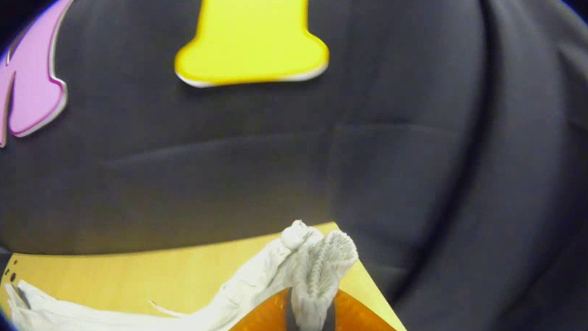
depth reading for the spot at pixel x=401, y=33 = 30.0 cm.
the spot at pixel x=312, y=166 depth beyond the spot at pixel x=334, y=21 = 14.3 cm.
farther from viewpoint the spot at pixel x=370, y=177 vs the spot at pixel x=247, y=138 = The spot at pixel x=370, y=177.
Euclidean distance the spot at pixel x=312, y=166 to the spot at pixel x=195, y=285 = 32.4 cm.
